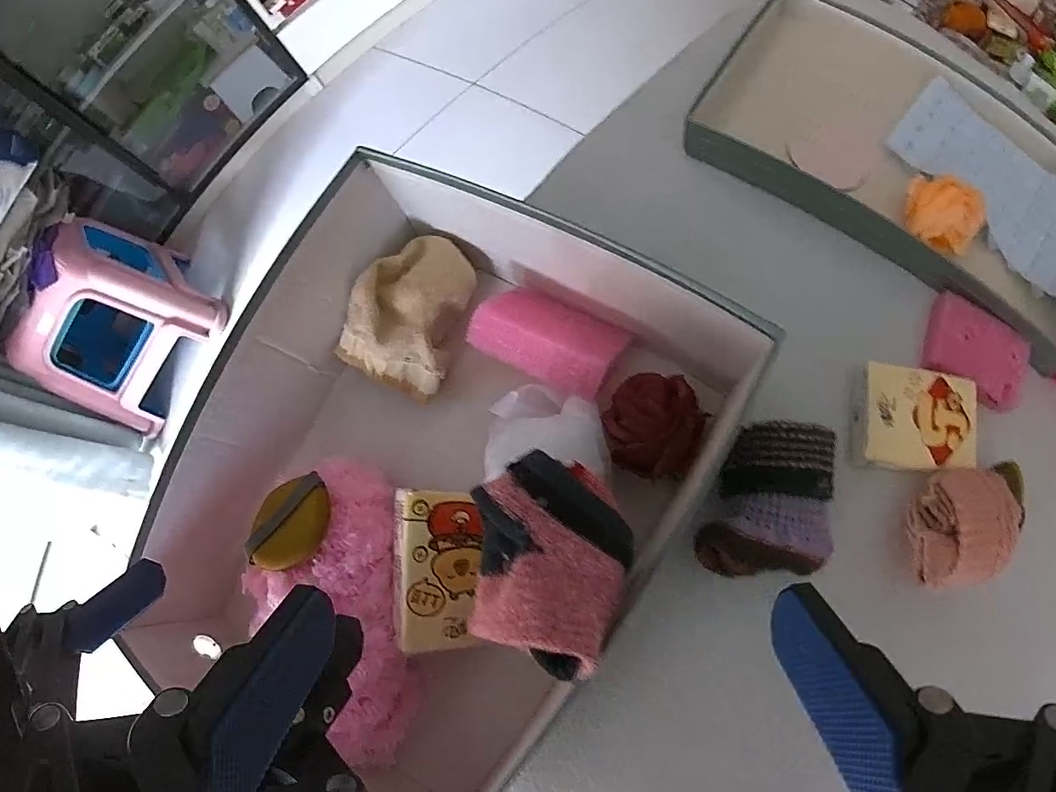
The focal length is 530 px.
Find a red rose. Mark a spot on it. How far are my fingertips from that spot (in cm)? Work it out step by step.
Where the fingertips would meet: at (556, 586), depth ~ 12.9 cm
Red rose: at (655, 422), depth ~ 22.0 cm
Ahead = object depth - fingertip depth = 22.0 - 12.9 = 9.1 cm
Right of the fingertips ~ 4.3 cm
Down from the fingertips ~ -4.5 cm
Distance = sqrt(ahead**2 + right**2 + down**2) = sqrt(9.1**2 + 4.3**2 + (-4.5)**2) = 11.0 cm
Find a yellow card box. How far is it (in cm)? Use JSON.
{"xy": [918, 418], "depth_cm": 21.6}
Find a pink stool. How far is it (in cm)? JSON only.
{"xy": [110, 325], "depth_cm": 98.2}
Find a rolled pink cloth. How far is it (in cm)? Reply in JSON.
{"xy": [965, 533], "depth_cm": 17.9}
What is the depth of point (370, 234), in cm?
24.2
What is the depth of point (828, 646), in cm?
8.1
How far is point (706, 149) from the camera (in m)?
0.263
